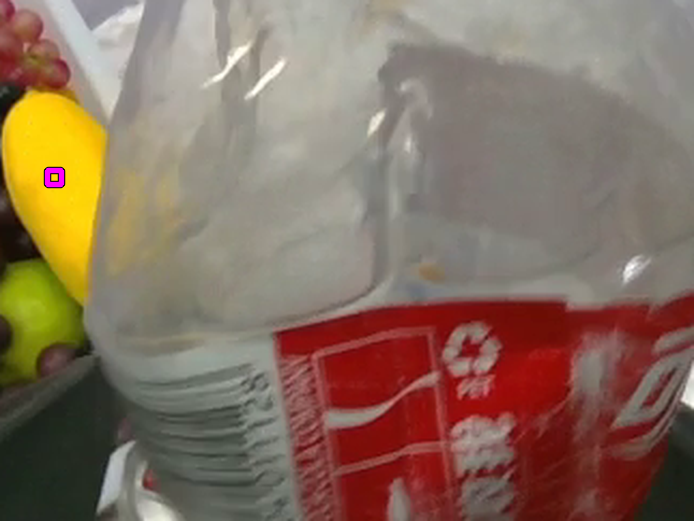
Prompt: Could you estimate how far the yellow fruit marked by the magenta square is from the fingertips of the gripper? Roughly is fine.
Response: 29 cm in a straight line.

